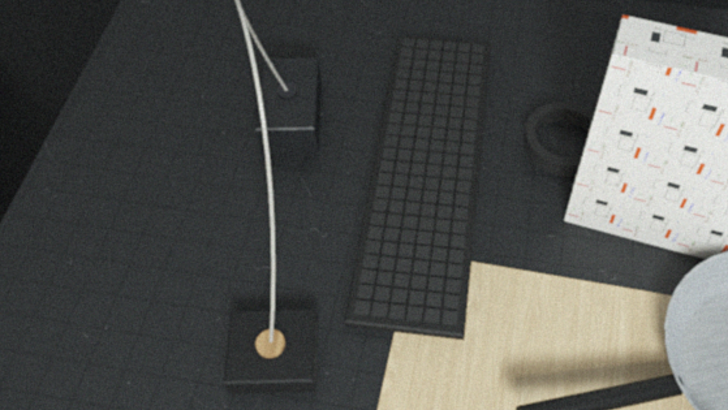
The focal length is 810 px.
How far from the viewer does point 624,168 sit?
83.6cm

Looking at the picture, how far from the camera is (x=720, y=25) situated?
3.658ft

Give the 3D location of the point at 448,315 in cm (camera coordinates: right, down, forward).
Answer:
(9.1, 11.9, 87.4)

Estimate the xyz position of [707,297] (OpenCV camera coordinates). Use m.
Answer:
(0.379, 0.102, 0.881)

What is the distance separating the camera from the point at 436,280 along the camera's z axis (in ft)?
2.944

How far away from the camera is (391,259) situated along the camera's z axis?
3.000ft

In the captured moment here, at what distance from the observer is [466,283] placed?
35.31 inches

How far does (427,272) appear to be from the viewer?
2.974 ft

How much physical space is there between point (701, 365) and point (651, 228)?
0.157 m

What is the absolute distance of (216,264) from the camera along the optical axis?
944 mm

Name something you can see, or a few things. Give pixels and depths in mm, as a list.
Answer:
- box [689,136]: 763 mm

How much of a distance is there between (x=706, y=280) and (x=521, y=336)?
21.2 cm

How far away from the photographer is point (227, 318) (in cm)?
90.7
